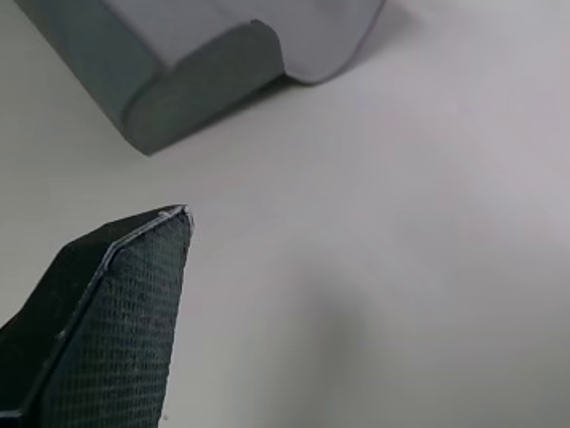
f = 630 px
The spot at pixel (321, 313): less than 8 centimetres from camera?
No.
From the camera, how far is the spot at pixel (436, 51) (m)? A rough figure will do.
0.25
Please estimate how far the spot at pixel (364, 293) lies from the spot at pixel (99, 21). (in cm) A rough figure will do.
12
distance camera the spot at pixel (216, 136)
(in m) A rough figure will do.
0.22
